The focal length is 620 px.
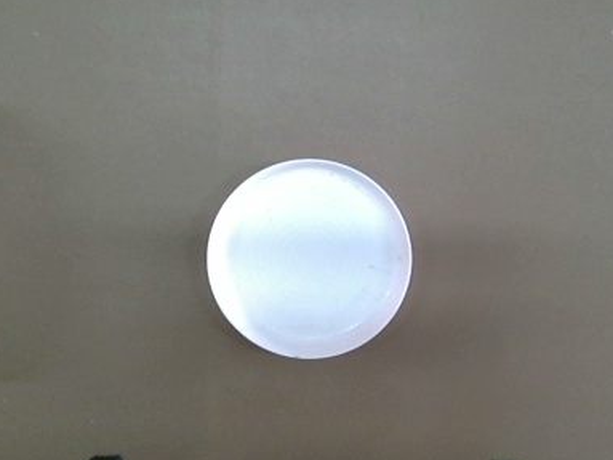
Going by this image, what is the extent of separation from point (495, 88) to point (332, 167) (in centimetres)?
16.5

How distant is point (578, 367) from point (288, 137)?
363mm

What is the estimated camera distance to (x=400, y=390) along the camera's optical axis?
0.601 metres

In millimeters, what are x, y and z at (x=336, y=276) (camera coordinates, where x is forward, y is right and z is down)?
(581, 29, 44)

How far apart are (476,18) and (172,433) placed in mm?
484

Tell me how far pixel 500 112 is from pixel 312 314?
0.255 metres

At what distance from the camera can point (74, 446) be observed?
61.6 centimetres

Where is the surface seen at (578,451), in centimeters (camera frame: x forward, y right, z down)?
(60.9, 28.0, 22.8)

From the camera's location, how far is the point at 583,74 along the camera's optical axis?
0.551 metres

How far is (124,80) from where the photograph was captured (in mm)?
559

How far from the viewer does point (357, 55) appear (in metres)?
0.552

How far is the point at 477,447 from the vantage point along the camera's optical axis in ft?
1.999

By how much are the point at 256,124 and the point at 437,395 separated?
31.3cm

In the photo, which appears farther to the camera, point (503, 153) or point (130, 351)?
point (130, 351)

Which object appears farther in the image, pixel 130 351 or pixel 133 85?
pixel 130 351

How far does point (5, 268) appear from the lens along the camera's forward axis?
0.588 meters

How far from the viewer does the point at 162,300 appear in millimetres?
591

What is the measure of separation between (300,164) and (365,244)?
96 mm

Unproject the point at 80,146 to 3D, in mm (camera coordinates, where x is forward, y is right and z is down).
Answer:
(569, -200, -74)

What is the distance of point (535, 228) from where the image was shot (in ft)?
1.882

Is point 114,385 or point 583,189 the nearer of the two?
point 583,189
